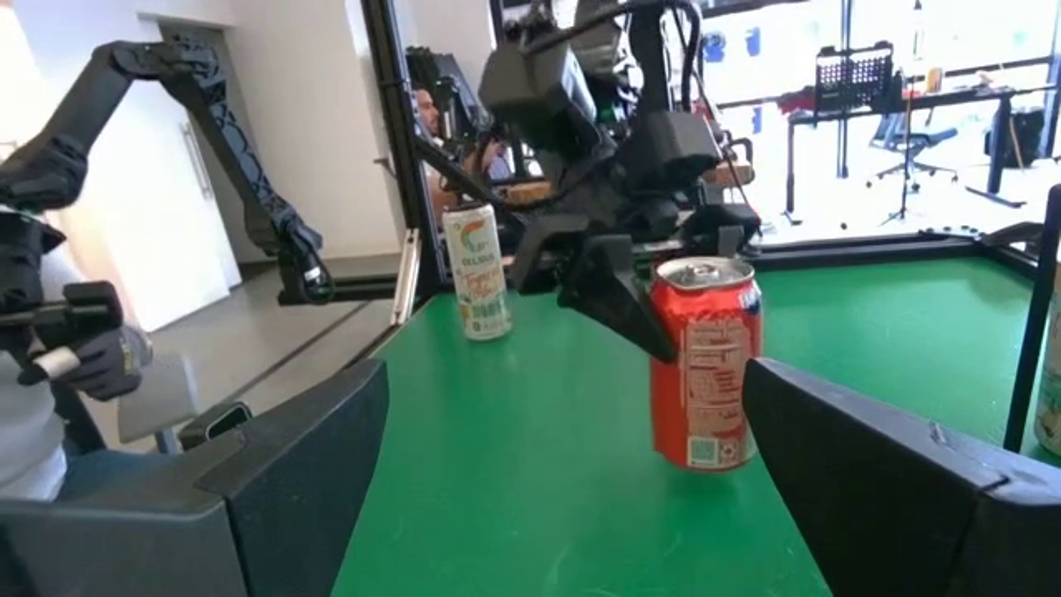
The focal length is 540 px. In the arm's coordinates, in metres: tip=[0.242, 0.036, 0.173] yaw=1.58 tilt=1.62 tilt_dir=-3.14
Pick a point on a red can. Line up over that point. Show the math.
Red can: pixel (705, 289)
Going straight down, the gripper lands: below the picture
Gap right in the picture ≈ 0.078 m
Gap up in the picture ≈ 0.180 m
Picture right, in the arm's axes = (cos(yaw), sin(yaw)) = (cos(1.58), sin(1.58)) = (-0.009, 1.000)
Picture up, in the arm's axes = (-sin(yaw), cos(yaw)) = (-1.000, -0.009)
Move = gap right · picture right + gap up · picture up = 0.078 · (-0.009, 1.000) + 0.180 · (-1.000, -0.009) = (-0.181, 0.076) m
Goal = tip + move = (0.242, 0.036) + (-0.181, 0.076) = (0.061, 0.112) m
Distance to move = √((-0.181)² + 0.076²) = 0.196 m
Lined up already (within 0.02 m)? 0.196 ≥ 0.02, so no
